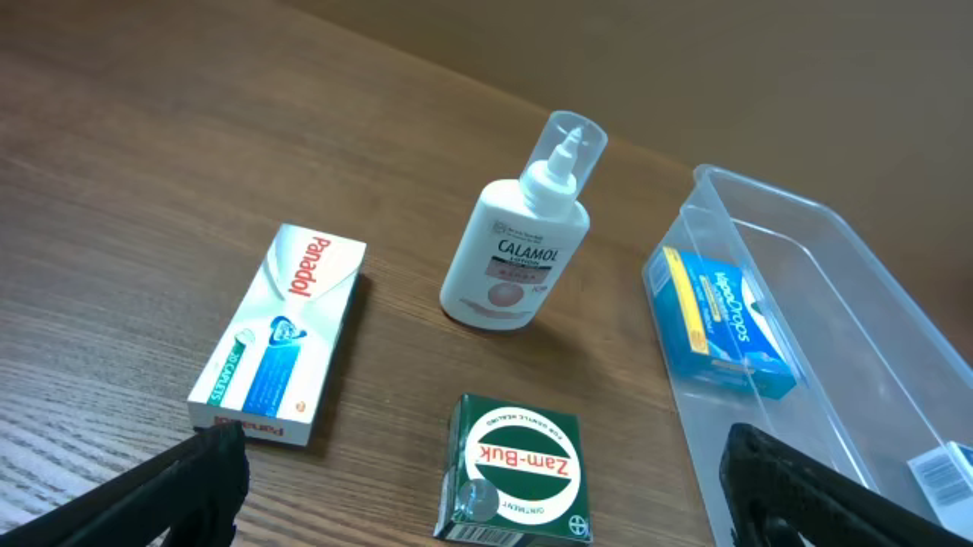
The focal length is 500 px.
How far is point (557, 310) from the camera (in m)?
0.347
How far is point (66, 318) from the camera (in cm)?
23.2
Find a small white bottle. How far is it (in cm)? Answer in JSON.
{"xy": [528, 225], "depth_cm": 25.1}
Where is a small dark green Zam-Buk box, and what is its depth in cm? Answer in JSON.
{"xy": [514, 483], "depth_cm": 21.9}
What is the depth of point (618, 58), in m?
0.543
